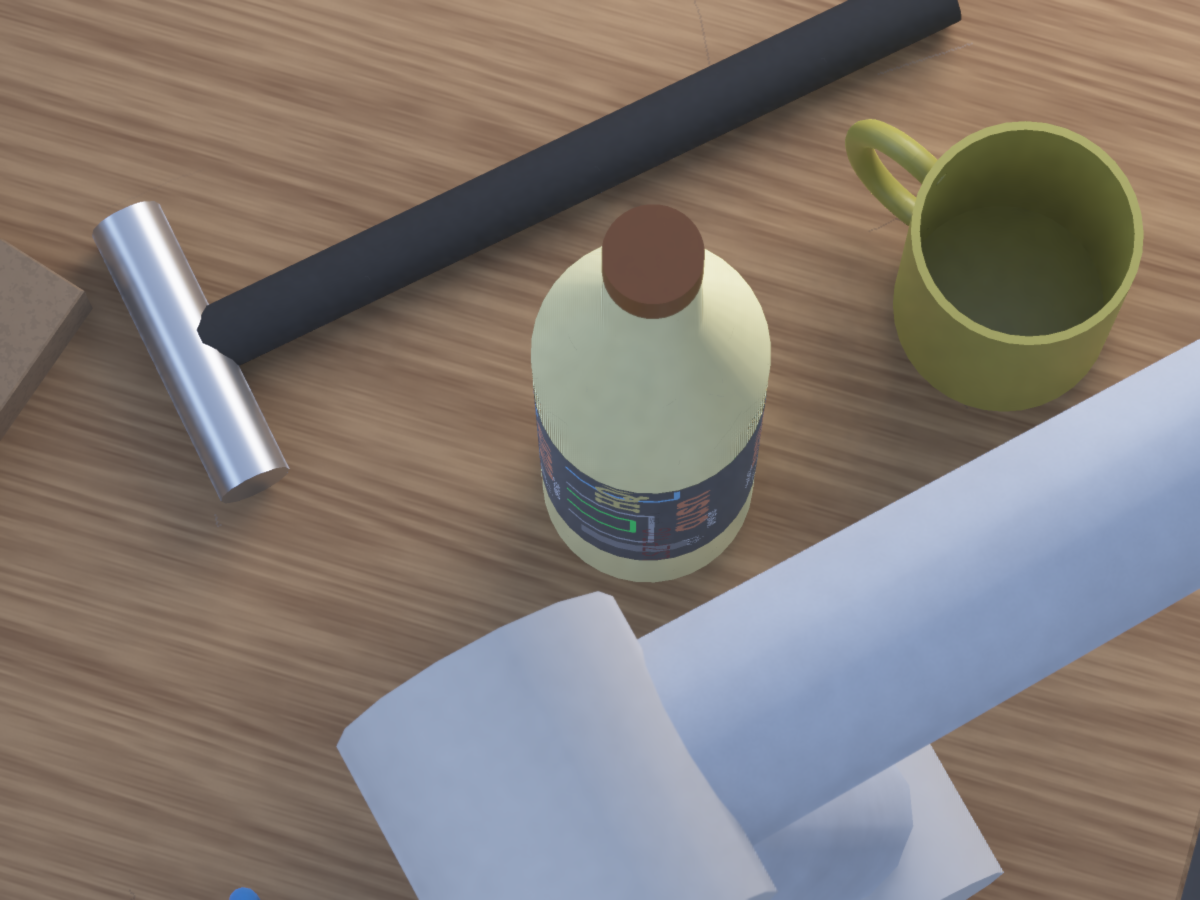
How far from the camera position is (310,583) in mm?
1472

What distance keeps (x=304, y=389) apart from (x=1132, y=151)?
31.5cm

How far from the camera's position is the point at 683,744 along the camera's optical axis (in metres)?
0.914

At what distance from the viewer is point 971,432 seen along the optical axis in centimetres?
148.3

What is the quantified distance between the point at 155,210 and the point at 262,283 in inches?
1.89

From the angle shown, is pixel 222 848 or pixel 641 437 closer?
pixel 641 437

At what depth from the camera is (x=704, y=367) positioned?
49.55 inches

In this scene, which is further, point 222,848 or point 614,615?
point 222,848

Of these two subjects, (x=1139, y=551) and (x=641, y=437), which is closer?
(x=1139, y=551)

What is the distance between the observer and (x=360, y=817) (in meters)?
1.453

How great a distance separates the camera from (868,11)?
4.896ft

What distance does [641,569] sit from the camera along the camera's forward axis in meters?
1.449

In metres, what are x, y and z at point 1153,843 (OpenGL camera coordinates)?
(0.195, -0.139, -1.449)

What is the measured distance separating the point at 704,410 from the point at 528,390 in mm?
222

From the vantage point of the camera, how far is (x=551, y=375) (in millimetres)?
1285

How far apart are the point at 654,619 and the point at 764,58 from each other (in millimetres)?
207

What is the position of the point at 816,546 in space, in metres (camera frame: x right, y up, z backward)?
(0.051, -0.023, -0.965)

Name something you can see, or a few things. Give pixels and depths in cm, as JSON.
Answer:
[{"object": "hammer", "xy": [454, 226], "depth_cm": 147.5}, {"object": "mug", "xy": [1005, 256], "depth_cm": 149.3}]
